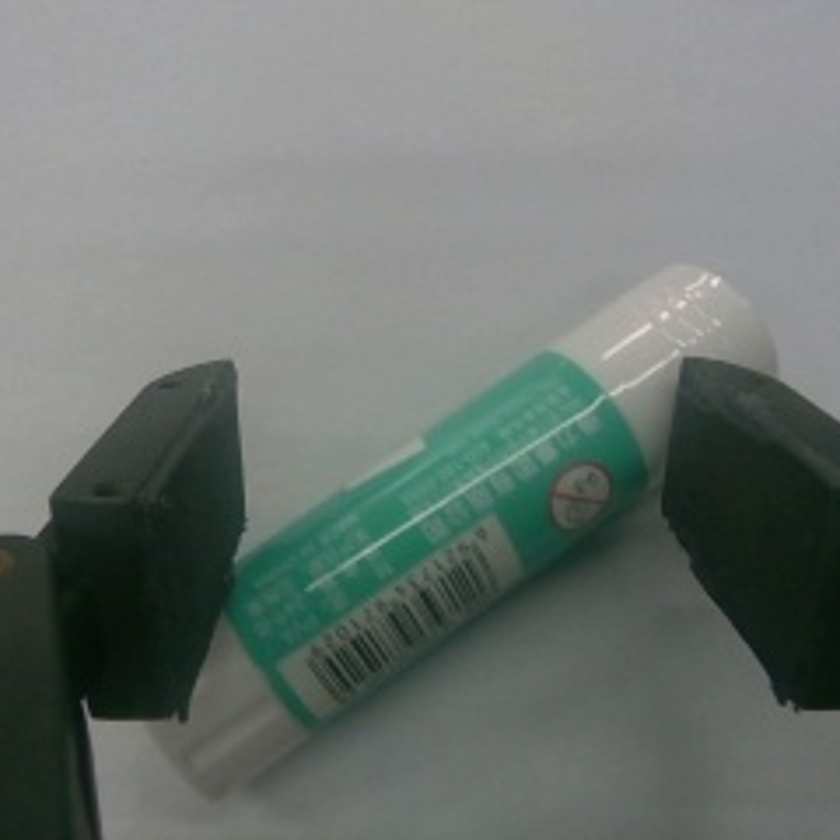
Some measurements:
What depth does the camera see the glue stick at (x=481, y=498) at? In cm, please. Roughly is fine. Looks like 11 centimeters.
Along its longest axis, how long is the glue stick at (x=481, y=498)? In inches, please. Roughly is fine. Approximately 4 inches.
